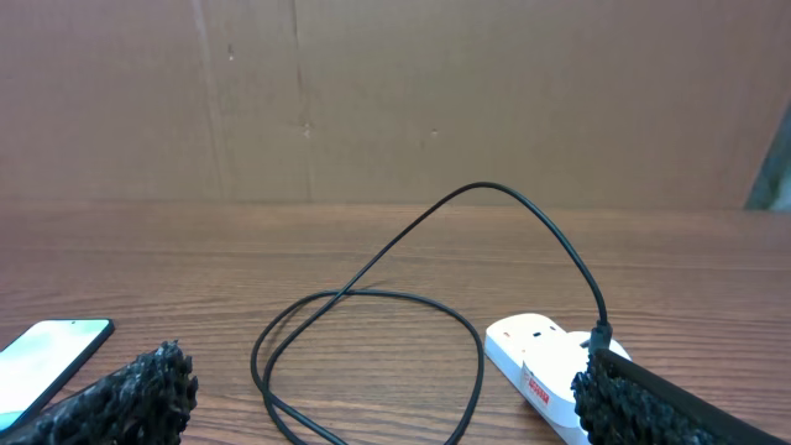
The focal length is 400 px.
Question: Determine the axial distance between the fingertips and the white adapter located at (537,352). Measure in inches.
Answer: Approximately 5.6 in.

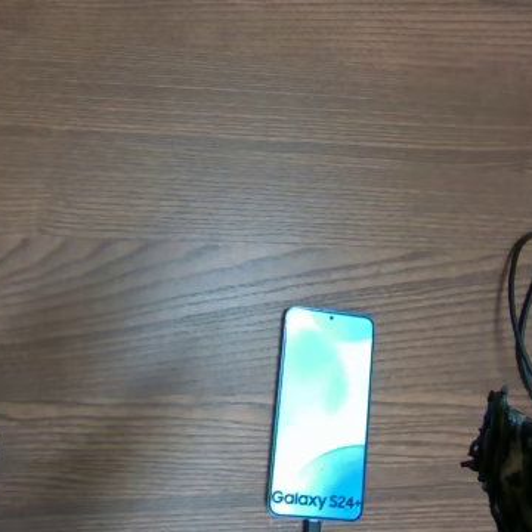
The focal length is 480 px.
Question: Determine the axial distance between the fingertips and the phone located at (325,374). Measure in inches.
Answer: Approximately 9.2 in.

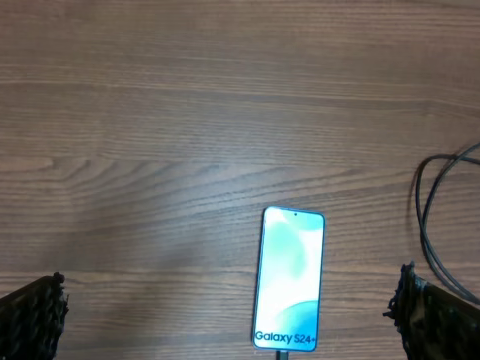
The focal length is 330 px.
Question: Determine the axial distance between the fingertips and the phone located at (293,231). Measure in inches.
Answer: Approximately 9.7 in.

